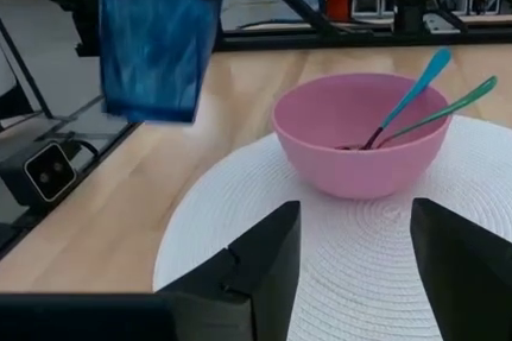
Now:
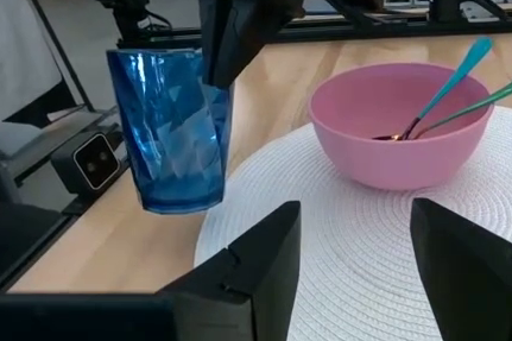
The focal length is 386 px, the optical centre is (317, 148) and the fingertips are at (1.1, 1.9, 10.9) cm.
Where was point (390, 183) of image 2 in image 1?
[352, 192]
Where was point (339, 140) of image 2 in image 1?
[302, 150]
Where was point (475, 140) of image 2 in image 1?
[436, 149]
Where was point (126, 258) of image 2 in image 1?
[82, 271]
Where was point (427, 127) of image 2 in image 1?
[389, 137]
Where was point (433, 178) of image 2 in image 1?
[394, 186]
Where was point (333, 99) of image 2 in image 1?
[297, 108]
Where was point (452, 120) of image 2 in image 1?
[413, 129]
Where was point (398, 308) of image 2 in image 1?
[361, 316]
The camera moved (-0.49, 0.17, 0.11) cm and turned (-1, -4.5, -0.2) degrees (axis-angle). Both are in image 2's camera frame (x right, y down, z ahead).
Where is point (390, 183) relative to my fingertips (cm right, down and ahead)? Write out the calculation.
In image 1: (352, 192)
Lens distortion: small
With the camera's turn undone = (352, 192) rotated by (1, 4.5, 0.2) degrees = (383, 186)
Disparity in x = 383 - 390 = -7 px, too small to triangulate
Estimated depth ~ 29.0 cm
Right of the camera = (x - centre x) * depth / focal length = (390 - 317) * 29.0 / 386 = 5.5 cm
Down from the camera = (y - centre y) * depth / focal length = (183 - 148) * 29.0 / 386 = 2.6 cm
Offset = (right, down, depth) - fingertips = (5.5, 2.6, 29.0) - (1.1, 1.9, 10.9) = (4.4, 0.7, 18.1) cm
If I closed now, would that point be between the fingertips? no
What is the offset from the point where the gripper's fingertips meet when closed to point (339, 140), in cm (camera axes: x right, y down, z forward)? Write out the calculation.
In image 1: (302, 150)
Lens distortion: small
With the camera's turn undone = (302, 150) rotated by (1, 4.5, 0.2) degrees = (332, 143)
Disparity in x = 332 - 339 = -7 px, too small to triangulate
Estimated depth ~ 28.2 cm
Right of the camera = (x - centre x) * depth / focal length = (339 - 317) * 28.2 / 386 = 1.6 cm
Down from the camera = (y - centre y) * depth / focal length = (140 - 148) * 28.2 / 386 = -0.6 cm
Offset = (right, down, depth) - fingertips = (1.6, -0.6, 28.2) - (1.1, 1.9, 10.9) = (0.5, -2.5, 17.3) cm
If I closed now, would that point be between the fingertips? no
